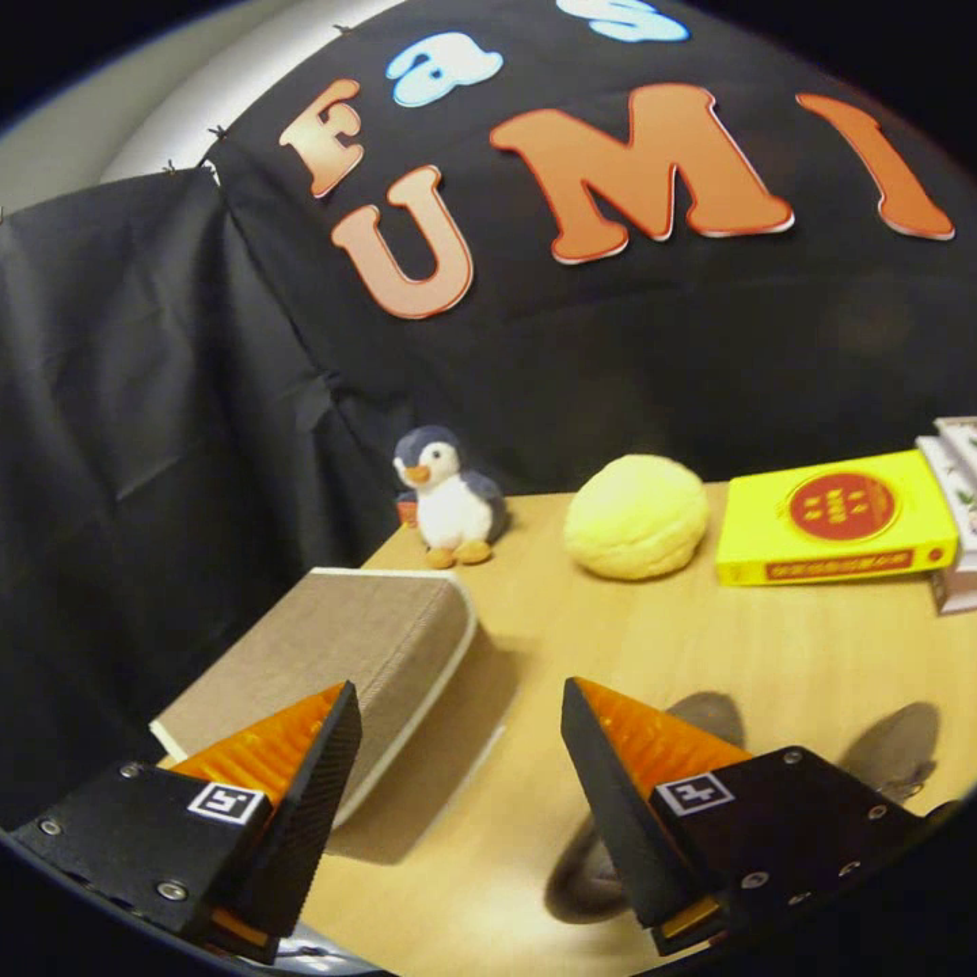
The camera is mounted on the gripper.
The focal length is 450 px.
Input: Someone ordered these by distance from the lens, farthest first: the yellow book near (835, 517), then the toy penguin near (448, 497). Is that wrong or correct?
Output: wrong
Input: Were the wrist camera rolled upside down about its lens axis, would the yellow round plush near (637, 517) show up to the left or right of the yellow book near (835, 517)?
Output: right
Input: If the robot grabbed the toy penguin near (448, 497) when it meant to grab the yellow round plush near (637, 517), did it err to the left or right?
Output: left
